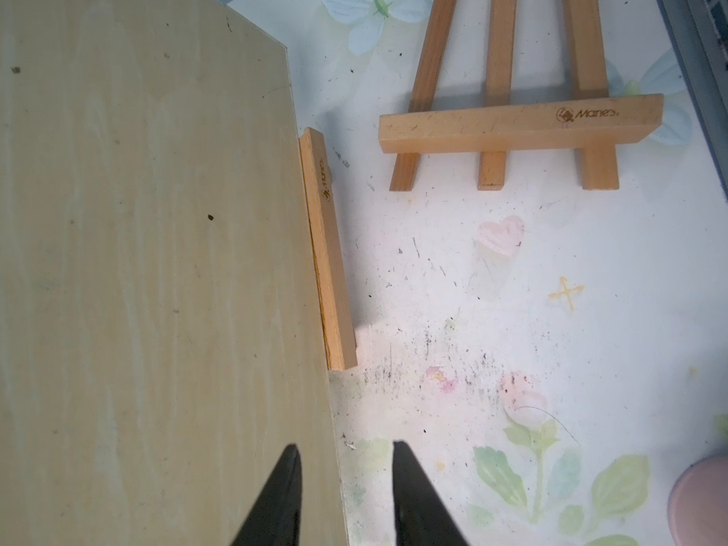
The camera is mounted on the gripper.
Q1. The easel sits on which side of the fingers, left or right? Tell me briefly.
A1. The easel? right.

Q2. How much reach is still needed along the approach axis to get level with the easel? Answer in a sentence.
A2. I'd say 185 mm.

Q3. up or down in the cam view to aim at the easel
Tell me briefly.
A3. Direction: up.

